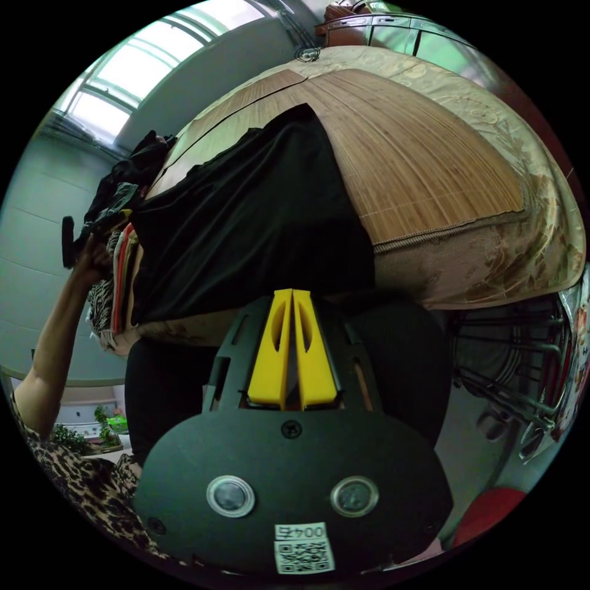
The estimated depth of the point at (440, 257) from the camera is 174 mm.
distance from the point at (300, 239) to the point at (382, 192) is roughly 143 mm
The point at (399, 236) lies at a distance from the point at (191, 165) of about 809 mm.
The range from the camera to the point at (191, 165) is 502 mm.
